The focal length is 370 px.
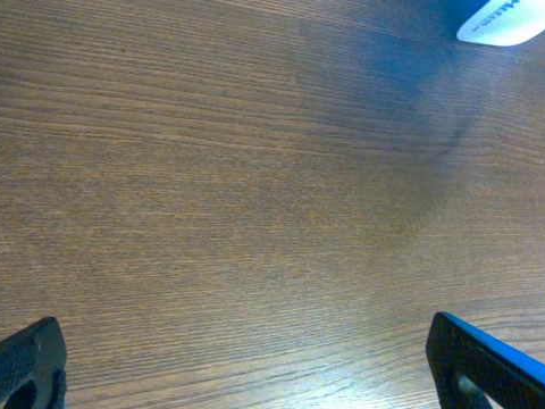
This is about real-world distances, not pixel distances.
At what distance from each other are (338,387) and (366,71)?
241mm

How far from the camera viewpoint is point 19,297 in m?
0.19

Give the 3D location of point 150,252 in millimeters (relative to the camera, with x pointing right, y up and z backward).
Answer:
(-75, -30, -223)

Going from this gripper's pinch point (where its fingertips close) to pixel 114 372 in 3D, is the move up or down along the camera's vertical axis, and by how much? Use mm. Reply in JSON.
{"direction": "down", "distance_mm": 63}

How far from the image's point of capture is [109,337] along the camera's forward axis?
208mm

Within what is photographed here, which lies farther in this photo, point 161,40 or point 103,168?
point 161,40

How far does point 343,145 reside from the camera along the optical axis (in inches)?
11.22

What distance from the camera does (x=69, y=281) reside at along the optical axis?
204mm

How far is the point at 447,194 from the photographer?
12.59 inches

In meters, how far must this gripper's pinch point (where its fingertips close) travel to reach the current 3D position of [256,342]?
0.16

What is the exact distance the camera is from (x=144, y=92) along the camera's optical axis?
0.761ft

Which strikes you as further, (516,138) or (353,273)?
(516,138)

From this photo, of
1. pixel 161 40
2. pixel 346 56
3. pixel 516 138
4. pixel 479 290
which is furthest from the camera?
pixel 516 138

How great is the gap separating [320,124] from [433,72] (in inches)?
5.04

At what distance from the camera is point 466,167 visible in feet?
1.09

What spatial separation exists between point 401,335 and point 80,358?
224mm

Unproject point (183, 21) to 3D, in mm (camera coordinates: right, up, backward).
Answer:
(-61, 125, -247)

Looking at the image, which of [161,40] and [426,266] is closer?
[161,40]

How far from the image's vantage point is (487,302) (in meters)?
0.32

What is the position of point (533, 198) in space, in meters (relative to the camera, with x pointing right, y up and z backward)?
(0.244, 0.006, -0.359)

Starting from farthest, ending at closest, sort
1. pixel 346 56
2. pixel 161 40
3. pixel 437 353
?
pixel 346 56 → pixel 161 40 → pixel 437 353

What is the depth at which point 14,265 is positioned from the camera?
194 millimetres

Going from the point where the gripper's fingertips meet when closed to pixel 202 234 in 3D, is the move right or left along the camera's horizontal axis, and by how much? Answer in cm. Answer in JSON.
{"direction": "left", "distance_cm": 3.8}

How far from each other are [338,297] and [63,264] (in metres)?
0.18

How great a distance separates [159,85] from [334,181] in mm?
140

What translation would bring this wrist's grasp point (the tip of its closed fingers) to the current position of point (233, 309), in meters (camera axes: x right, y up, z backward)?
(-0.019, -0.034, -0.143)

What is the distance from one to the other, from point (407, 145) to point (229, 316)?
0.643 ft
